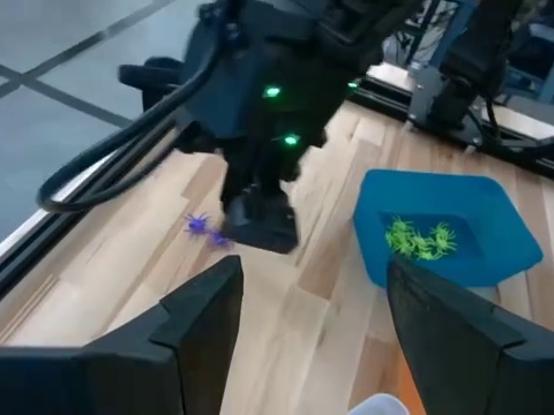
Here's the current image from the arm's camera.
Question: How far is it from the point at (x=166, y=197) over to the point at (x=271, y=21)? Answer in metres.
Answer: Looks like 0.29 m.

Question: How far is it from the point at (x=192, y=395) over to the point at (x=6, y=266)? Answer in metres.
Answer: Looks like 0.36 m.

Question: How far is it from the point at (x=454, y=98) over to the point at (x=252, y=344)? Answer in metres.
Answer: Looks like 0.48 m.

Question: Give the depth of the point at (x=271, y=21) relative to the camera. Answer in metres.
Answer: Close to 0.19 m.

Question: From where this photo was taken, how far away is the point at (x=166, y=197)? Answer in metres.
Answer: Somewhere near 0.44 m.

Question: Is the point at (x=454, y=98) more in the foreground than the point at (x=6, y=266)?
Answer: No.

Question: Is the point at (x=57, y=341) less than 0.2 m from the camera?
Answer: No.

